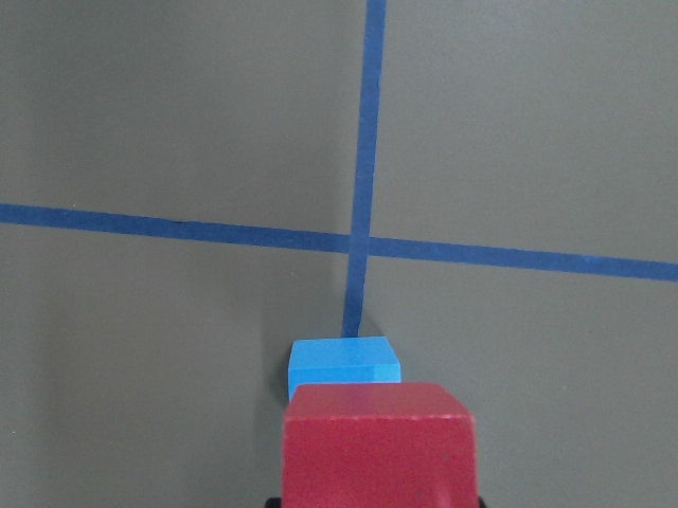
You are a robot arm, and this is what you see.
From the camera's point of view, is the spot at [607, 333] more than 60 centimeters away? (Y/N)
N.

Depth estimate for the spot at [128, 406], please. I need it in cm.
Approximately 26.5 centimeters.

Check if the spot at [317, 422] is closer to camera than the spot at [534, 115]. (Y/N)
Y.

